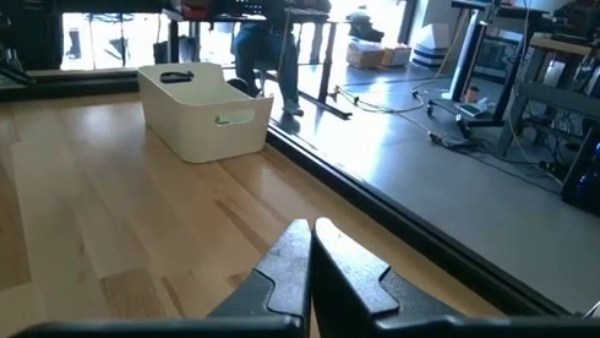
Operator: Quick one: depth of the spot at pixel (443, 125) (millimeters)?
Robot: 3490 mm
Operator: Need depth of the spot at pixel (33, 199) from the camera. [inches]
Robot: 15.2 in
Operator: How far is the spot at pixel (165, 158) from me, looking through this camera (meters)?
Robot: 0.504 m
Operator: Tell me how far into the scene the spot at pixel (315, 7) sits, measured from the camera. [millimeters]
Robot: 2874 mm
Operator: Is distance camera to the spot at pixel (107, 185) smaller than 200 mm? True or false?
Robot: false
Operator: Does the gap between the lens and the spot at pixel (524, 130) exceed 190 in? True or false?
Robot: false
